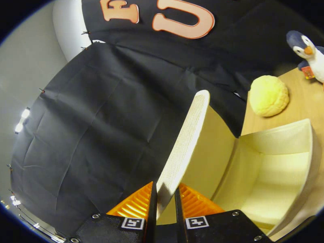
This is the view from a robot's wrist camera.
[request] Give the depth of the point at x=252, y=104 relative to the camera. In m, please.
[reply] Close to 0.426 m.
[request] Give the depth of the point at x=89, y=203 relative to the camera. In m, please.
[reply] Close to 0.563 m.
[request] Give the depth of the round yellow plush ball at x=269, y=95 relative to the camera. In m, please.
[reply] Close to 0.342 m.
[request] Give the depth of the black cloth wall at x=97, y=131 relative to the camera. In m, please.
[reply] Close to 0.746 m.
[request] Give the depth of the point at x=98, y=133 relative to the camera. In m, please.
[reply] Close to 0.744 m.
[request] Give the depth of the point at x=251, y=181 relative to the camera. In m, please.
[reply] Close to 0.268 m.
